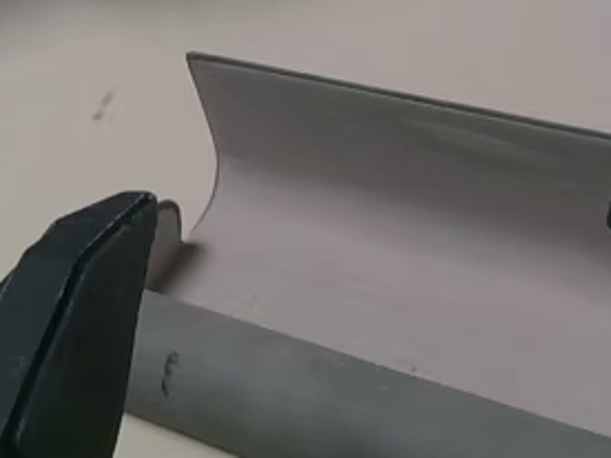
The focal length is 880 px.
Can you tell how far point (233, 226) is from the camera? 261 mm
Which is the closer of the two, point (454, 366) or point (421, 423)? point (421, 423)
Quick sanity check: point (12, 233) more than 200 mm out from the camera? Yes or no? yes
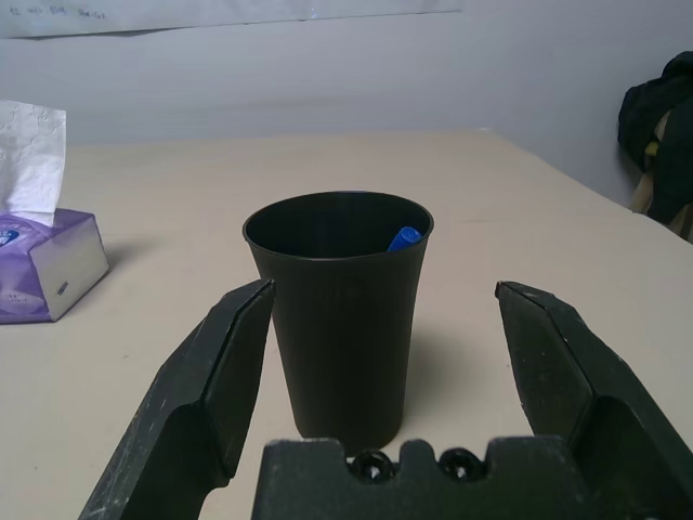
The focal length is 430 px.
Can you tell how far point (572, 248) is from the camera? 420 mm
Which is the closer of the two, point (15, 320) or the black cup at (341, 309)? the black cup at (341, 309)
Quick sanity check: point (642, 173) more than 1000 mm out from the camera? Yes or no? yes
